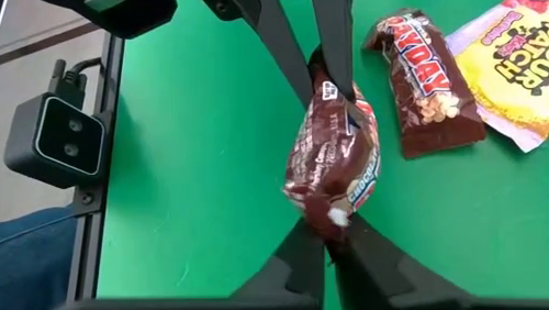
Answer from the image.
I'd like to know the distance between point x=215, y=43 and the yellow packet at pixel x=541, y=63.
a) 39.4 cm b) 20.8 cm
b
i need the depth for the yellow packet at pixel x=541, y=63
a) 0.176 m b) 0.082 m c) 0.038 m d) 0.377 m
a
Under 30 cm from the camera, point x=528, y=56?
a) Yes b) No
a
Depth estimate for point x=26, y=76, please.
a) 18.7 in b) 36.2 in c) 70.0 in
c
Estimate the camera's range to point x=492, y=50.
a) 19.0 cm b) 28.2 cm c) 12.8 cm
a
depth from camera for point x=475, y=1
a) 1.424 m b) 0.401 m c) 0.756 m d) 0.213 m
d
